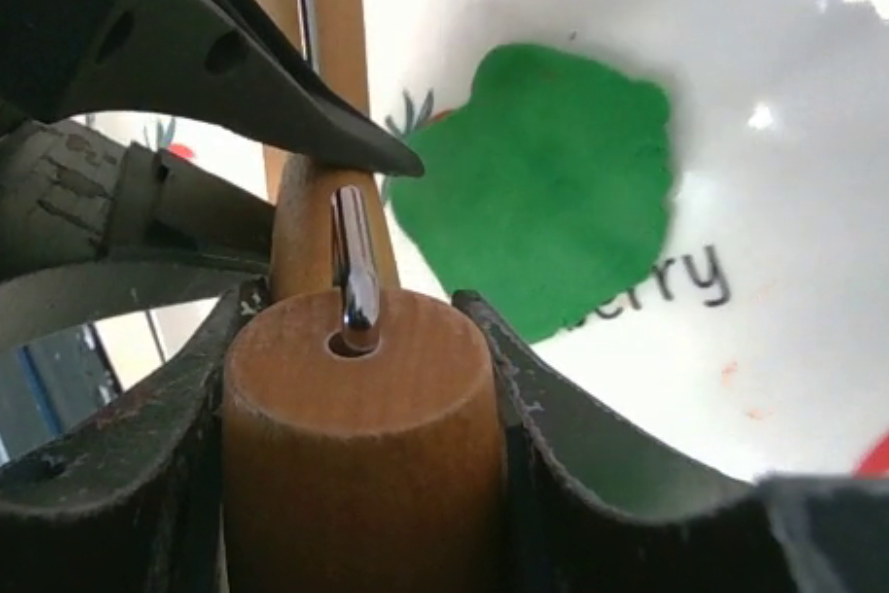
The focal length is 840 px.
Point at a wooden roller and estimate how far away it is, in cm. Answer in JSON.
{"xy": [368, 407], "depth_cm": 8.7}
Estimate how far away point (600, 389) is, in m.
0.25
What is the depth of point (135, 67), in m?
0.11
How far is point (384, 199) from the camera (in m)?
0.29
